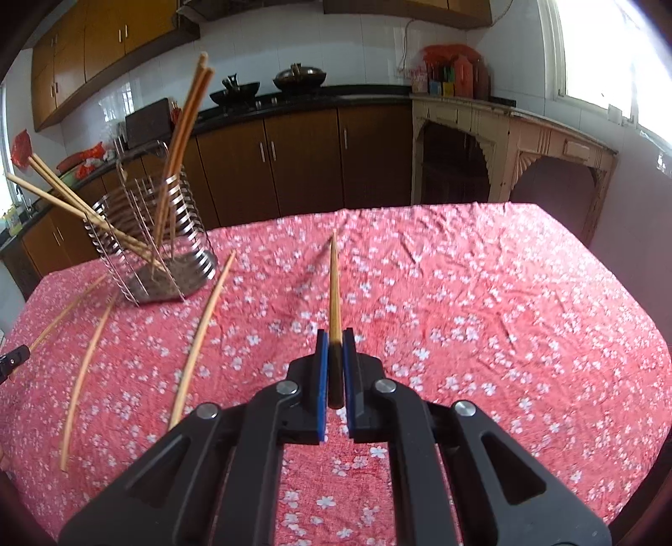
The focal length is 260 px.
Operator: Depth estimate for point (398, 187), please. (in meters)
Robot: 1.43
Operator: Distance from point (404, 284) to point (132, 336)? (in meters)
Robot: 0.30
Operator: I'd like the distance from the camera to point (431, 387). (in meters)
Robot: 0.17
Operator: how far apart point (398, 187) and point (144, 125)
(in meters)
Robot: 1.87
